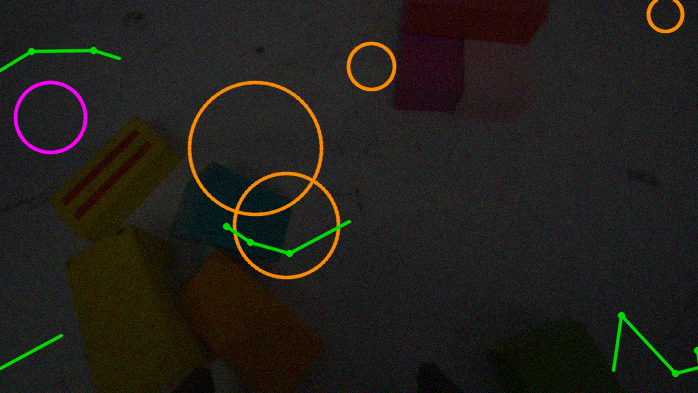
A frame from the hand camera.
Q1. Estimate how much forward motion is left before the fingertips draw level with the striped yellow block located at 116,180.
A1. In the gripper's forward direction, the gap from the tips to the striped yellow block located at 116,180 measures 65 mm.

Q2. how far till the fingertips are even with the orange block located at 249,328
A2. Along the gripper's pointing direction, the orange block located at 249,328 lies ahead of the fingertips by 15 mm.

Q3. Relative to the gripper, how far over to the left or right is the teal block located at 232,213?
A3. The left/right gap between the gripper fingers and the teal block located at 232,213 measures 32 mm left.

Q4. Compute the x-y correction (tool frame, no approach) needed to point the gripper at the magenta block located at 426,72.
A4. Lining up the fingers on the magenta block located at 426,72 means moving them 57 mm right and 90 mm up.

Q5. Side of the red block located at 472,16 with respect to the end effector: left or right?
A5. Relative to my fingers, the red block located at 472,16 is on my right.

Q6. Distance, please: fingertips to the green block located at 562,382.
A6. Measured at the fingertips, my distance to the green block located at 562,382 is 83 mm.

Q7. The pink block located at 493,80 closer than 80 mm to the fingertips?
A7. No

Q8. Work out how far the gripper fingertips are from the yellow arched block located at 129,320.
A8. The separation between the fingertips and the yellow arched block located at 129,320 measures 67 mm.

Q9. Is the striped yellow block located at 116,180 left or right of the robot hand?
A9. The striped yellow block located at 116,180 lies to the gripper's left.

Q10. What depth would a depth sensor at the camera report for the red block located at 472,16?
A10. The image puts the red block located at 472,16 at a depth of 124 mm.

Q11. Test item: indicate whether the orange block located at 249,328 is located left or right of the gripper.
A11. In the photo, the orange block located at 249,328 is found to the left of the gripper.

